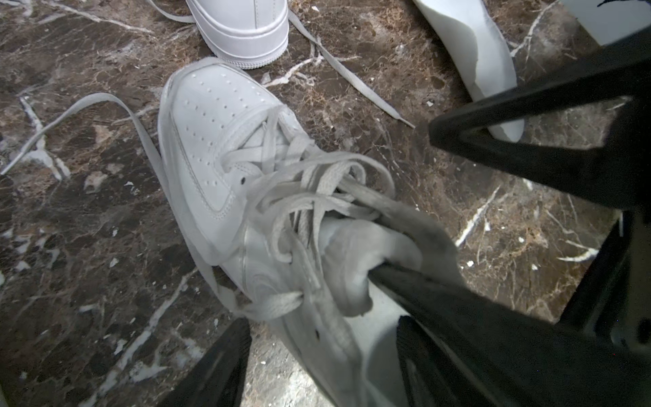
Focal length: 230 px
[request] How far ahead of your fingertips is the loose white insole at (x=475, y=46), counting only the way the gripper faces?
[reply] Around 21.5 cm to go.
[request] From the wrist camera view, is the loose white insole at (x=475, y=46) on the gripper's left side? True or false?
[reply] false
